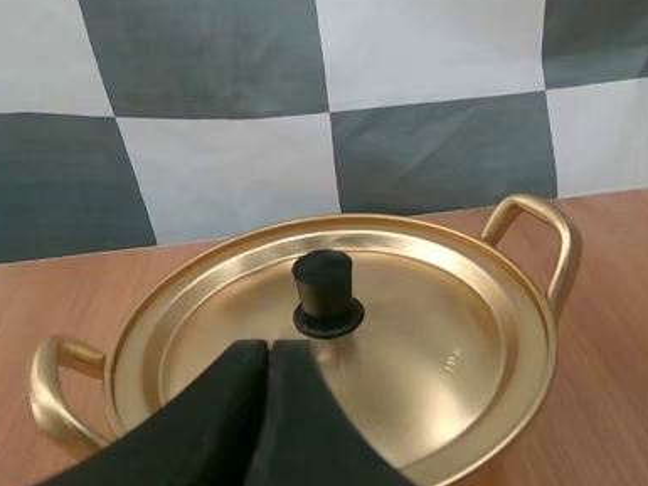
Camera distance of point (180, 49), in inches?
17.1 in
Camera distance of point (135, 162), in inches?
19.3 in
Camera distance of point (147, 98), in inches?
17.9 in
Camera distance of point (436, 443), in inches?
8.2 in
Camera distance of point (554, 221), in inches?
10.3 in
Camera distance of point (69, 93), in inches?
18.4 in
